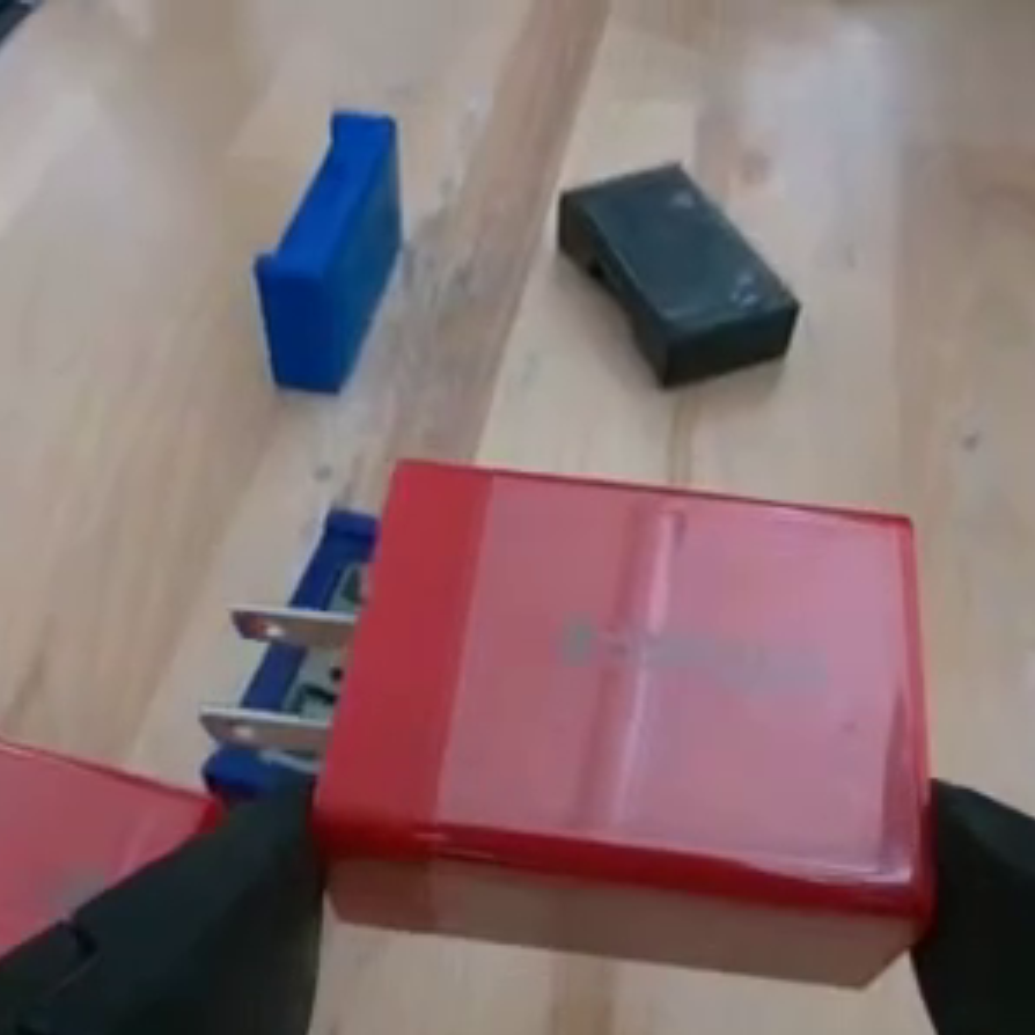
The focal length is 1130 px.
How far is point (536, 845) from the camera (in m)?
0.095
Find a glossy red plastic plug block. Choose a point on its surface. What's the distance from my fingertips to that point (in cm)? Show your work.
Where the fingertips would meet: at (609, 827), depth ~ 10.9 cm
Glossy red plastic plug block: at (619, 783), depth ~ 9.8 cm
Forward = object depth - fingertip depth = 9.8 - 10.9 = -1.1 cm
Right of the fingertips ~ 0.0 cm
Down from the fingertips ~ -0.6 cm
Straight-line distance = sqrt(forward**2 + right**2 + down**2) = sqrt((-1.1)**2 + 0.0**2 + (-0.6)**2) = 1.3 cm
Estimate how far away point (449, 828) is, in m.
0.096
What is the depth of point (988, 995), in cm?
8.7
